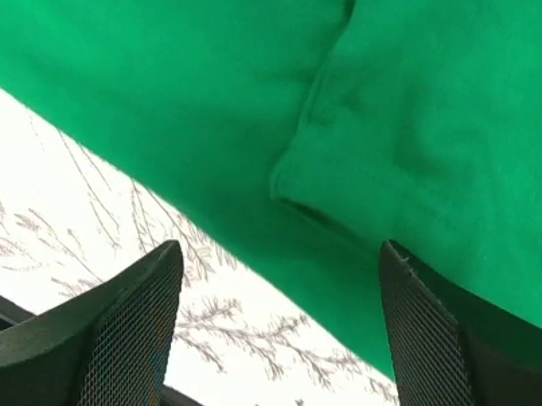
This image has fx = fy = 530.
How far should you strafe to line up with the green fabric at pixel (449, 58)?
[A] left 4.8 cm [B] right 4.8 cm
[B] right 4.8 cm
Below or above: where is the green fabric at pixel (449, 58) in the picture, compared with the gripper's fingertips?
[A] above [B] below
[A] above
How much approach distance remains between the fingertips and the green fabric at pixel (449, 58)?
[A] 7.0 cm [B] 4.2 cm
[B] 4.2 cm
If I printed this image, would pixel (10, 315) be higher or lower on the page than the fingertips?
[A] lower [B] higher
[A] lower
